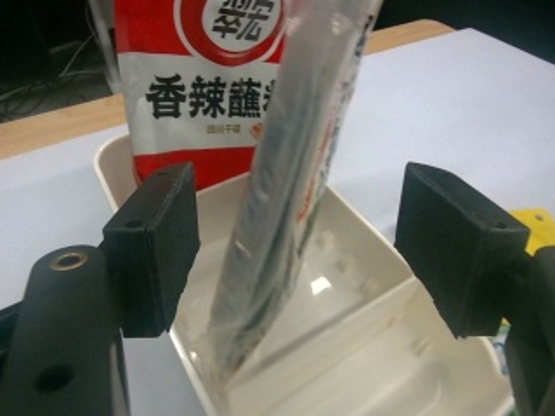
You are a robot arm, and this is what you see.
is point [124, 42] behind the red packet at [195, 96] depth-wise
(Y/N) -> N
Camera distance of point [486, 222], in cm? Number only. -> 7.6
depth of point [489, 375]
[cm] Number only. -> 19.6
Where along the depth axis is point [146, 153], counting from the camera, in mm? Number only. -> 221
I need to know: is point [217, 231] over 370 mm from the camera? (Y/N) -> N
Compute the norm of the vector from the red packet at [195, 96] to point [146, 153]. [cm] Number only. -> 4.8
